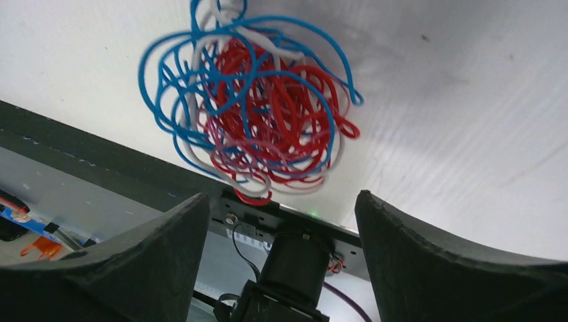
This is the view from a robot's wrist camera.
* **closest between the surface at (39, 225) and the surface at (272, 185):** The surface at (272, 185).
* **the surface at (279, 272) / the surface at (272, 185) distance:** 8 centimetres.
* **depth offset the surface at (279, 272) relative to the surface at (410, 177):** 7 centimetres.
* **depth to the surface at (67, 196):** 53 centimetres.
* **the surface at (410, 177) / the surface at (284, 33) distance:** 12 centimetres.
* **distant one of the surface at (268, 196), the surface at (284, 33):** The surface at (268, 196).
